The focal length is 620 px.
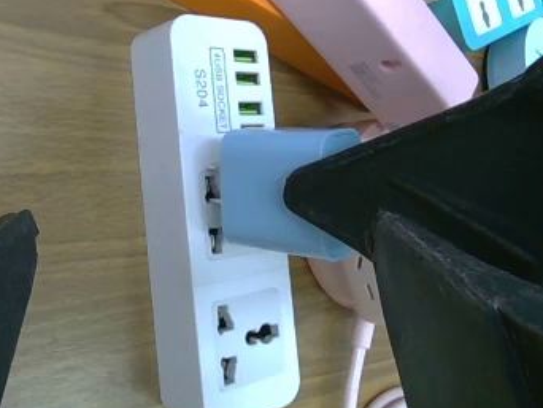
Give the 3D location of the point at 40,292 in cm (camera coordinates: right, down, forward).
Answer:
(-8.4, 3.2, 22.2)

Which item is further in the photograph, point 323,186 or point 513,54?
point 513,54

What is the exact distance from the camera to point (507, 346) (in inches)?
3.36

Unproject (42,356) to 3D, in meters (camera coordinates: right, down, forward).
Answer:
(-0.082, 0.054, 0.221)

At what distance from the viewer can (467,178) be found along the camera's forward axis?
16.4 cm

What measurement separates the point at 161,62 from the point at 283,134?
0.06m

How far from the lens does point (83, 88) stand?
23.5 cm

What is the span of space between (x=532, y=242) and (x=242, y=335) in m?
0.12

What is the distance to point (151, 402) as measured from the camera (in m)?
0.25

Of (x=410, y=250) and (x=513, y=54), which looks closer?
(x=410, y=250)

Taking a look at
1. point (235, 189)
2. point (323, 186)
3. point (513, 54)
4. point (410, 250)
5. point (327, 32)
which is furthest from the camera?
point (513, 54)

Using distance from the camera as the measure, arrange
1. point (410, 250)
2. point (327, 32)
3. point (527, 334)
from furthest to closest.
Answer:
point (327, 32) > point (410, 250) > point (527, 334)

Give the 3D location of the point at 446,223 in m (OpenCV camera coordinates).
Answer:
(0.046, 0.005, 0.167)

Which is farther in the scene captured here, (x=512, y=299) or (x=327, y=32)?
(x=327, y=32)

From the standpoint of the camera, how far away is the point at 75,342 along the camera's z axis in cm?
23.0

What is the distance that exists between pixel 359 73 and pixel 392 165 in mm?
111

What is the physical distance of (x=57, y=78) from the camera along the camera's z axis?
8.98 inches

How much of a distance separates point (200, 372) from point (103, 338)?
1.58 inches

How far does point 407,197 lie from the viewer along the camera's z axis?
0.17 meters

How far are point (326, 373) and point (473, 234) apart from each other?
173 millimetres

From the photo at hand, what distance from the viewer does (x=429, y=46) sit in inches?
10.22

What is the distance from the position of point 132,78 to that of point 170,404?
5.13 inches

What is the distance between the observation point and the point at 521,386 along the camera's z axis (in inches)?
3.22
